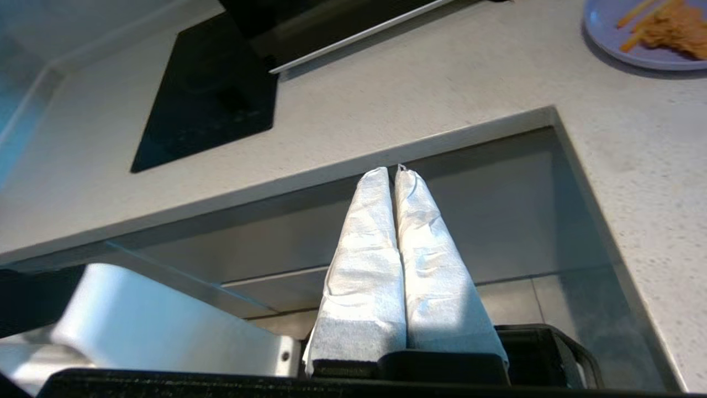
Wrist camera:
[request] If I drew a straight line from the surface at <275, 35> to the notch located at <552, 116>, how long would it be?
[reply] 0.440 m
[request] Depth reading at the notch located at <552, 116>?
[reply] 0.420 m
[request] What depth would a depth sensor at the camera report for the plate located at <610, 37>?
[reply] 0.416 m
[request] Give me the difference in range between the surface at <275, 35> and the surface at <496, 104>, the first being farther.
[reply] 0.150 m
[request] Report the depth value at the surface at <473, 149>.
[reply] 0.464 m
[request] So how far away from us is the surface at <244, 66> in this picture?
[reply] 0.681 m
[request] how about the surface at <283, 255>, is it farther than 1.5 m from the camera
(yes/no)
[reply] no
